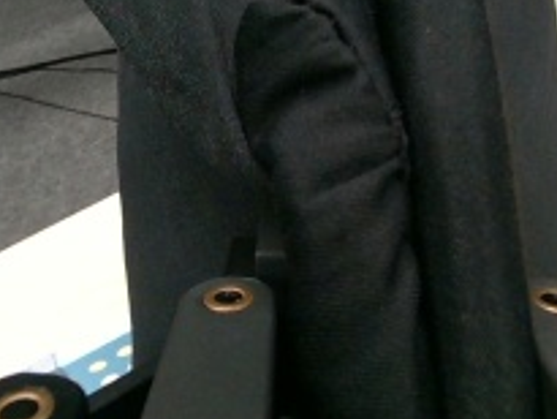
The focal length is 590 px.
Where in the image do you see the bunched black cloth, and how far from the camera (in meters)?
(368, 180), 0.079 meters

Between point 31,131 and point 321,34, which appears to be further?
point 31,131

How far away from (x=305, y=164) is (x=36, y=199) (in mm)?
1349

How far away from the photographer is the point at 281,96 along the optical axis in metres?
0.089

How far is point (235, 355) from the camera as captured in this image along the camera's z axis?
0.224 feet

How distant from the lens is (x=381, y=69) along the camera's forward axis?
8.5 cm

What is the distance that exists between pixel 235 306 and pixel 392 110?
35mm

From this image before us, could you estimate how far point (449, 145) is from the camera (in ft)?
0.252

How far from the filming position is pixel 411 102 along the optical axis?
0.264 feet

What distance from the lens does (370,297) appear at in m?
0.076

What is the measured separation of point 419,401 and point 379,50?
4.9 centimetres

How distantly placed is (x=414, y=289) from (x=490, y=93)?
0.029 metres

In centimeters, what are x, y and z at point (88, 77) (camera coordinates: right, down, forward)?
(-48.8, -34.1, 152.8)

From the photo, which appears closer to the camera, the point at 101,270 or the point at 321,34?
the point at 321,34

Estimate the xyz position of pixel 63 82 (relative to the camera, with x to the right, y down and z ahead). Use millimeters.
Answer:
(-552, -328, 1533)

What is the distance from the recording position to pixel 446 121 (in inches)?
3.06

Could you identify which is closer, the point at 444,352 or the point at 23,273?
the point at 444,352

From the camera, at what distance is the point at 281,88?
0.292 ft
